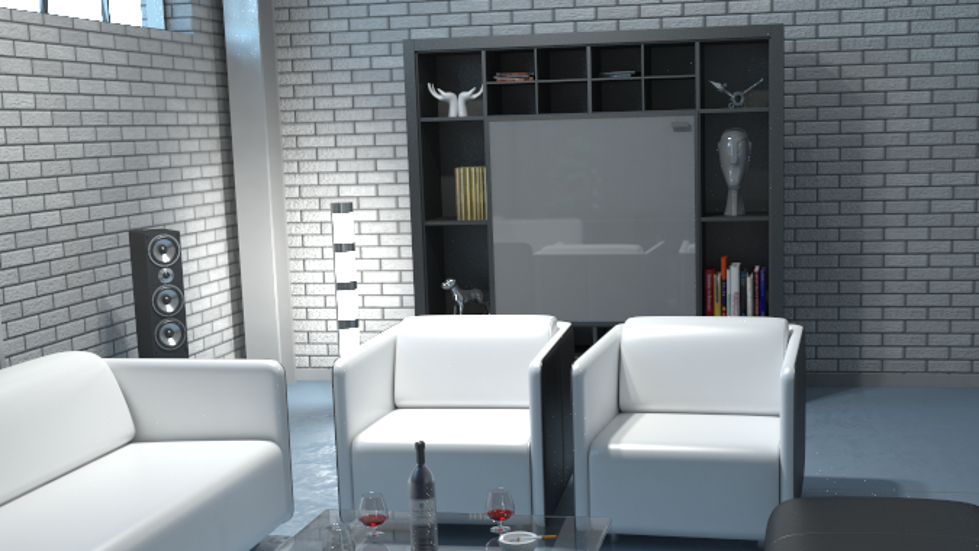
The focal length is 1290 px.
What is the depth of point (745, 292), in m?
6.630
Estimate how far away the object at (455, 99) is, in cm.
676.4
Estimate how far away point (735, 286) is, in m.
6.622
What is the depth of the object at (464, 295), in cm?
695.9
